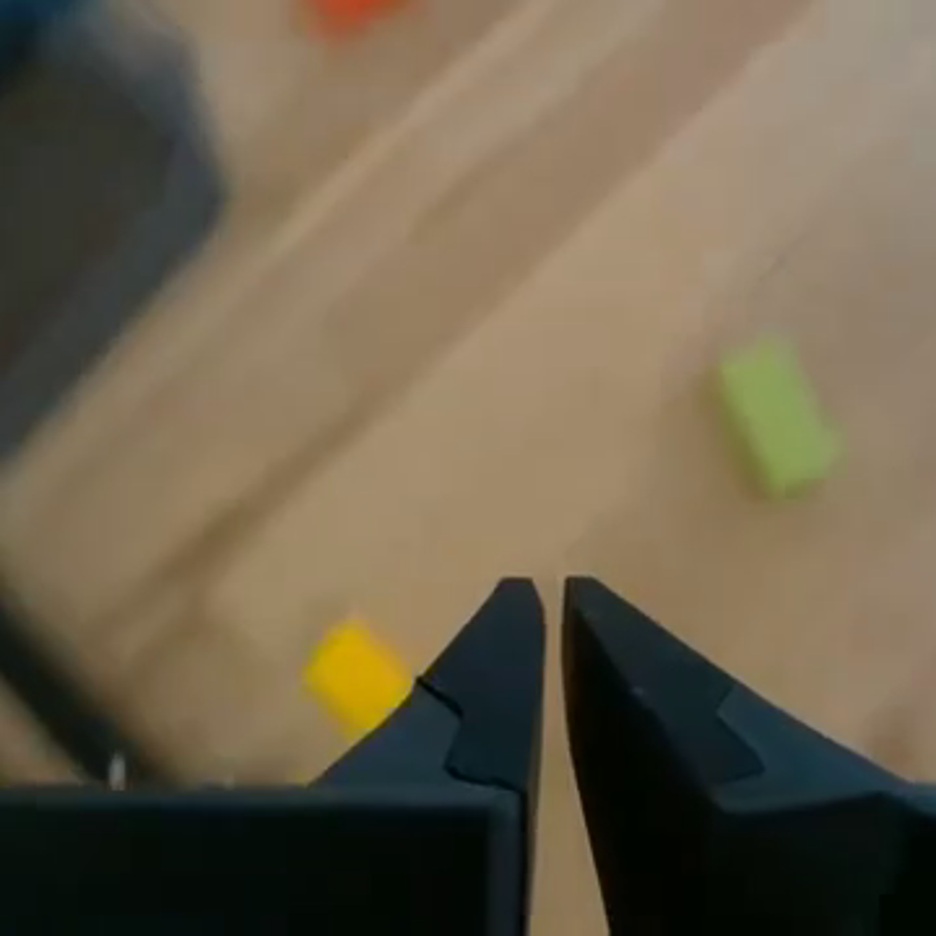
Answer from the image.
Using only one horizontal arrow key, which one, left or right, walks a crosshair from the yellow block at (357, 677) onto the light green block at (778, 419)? right
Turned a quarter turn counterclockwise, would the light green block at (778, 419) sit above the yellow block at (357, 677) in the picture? yes
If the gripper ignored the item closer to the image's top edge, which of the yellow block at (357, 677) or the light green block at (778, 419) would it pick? the yellow block
